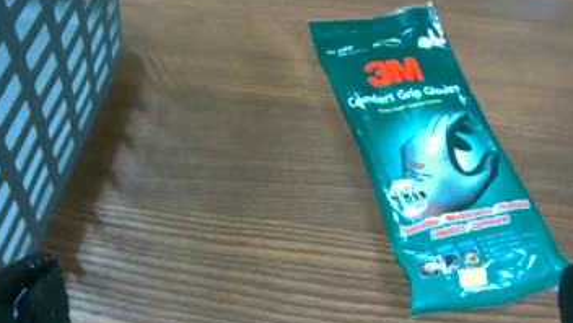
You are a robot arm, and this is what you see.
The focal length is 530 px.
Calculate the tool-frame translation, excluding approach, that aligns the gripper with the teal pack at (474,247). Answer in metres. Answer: right 0.11 / down 0.20
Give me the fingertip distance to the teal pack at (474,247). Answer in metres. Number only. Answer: 0.33
